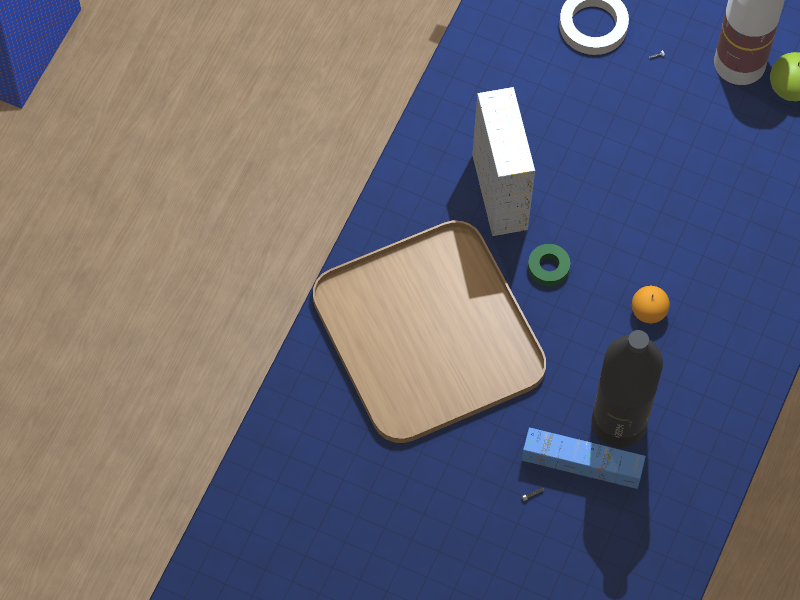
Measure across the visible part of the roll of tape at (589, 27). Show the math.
Physical span ≈ 11.3 cm
Endpoints: (560, 27), (627, 27)
Span in pixels = 627 - 560 = 67 px
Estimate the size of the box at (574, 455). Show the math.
Physical span ≈ 18.3 cm
Endpoints: (525, 444), (641, 472)
Span in pixels = √((641 - 525)² + (472 - 444)²) = 119 px
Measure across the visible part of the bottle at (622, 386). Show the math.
Physical span ≈ 8.5 cm
Endpoints: (599, 381), (654, 395)
Span in pixels = √((654 - 599)² + (395 - 381)²) = 57 px
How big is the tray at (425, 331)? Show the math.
Physical span ≈ 29.8 cm
Endpoints: (347, 370), (510, 290)
Span in pixels = √((510 - 347)² + (370 - 290)²) = 182 px
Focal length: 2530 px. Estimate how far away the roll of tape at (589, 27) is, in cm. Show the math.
Depth = focal length × physical span / span in pixels = 2530 × 11.3 / 67 = 426.7 cm
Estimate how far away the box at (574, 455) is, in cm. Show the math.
Depth = focal length × physical span / span in pixels = 2530 × 18.3 / 119 = 389.1 cm
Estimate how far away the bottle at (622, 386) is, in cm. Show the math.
Depth = focal length × physical span / span in pixels = 2530 × 8.5 / 57 = 377.3 cm
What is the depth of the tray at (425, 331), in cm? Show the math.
Depth = focal length × physical span / span in pixels = 2530 × 29.8 / 182 = 414.3 cm
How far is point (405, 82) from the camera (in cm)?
509.9
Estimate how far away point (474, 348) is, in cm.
402.8
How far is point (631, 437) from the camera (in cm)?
393.0
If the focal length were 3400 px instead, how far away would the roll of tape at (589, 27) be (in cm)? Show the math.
Depth = focal length × physical span / span in pixels = 3400 × 11.3 / 67 = 573.4 cm
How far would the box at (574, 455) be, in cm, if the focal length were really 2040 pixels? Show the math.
Depth = focal length × physical span / span in pixels = 2040 × 18.3 / 119 = 313.7 cm
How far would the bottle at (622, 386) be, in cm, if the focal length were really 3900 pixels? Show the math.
Depth = focal length × physical span / span in pixels = 3900 × 8.5 / 57 = 581.6 cm
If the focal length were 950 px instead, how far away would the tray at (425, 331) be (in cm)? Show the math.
Depth = focal length × physical span / span in pixels = 950 × 29.8 / 182 = 155.5 cm
